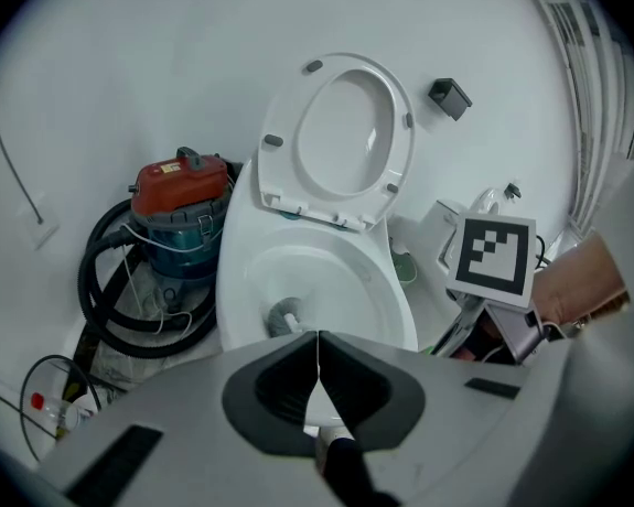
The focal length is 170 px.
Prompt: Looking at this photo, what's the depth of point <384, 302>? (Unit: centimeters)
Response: Seen from the camera, point <384, 302> lies at a depth of 37.5 cm.

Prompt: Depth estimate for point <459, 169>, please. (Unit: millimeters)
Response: The estimated depth of point <459, 169> from the camera is 752 mm.

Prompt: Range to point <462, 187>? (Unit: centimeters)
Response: The estimated depth of point <462, 187> from the camera is 83.9 cm.

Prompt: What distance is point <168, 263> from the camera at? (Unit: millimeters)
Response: Point <168, 263> sits 419 mm from the camera.

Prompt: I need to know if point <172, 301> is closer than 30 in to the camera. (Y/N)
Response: Y

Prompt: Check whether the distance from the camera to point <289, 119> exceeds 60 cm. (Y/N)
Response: N

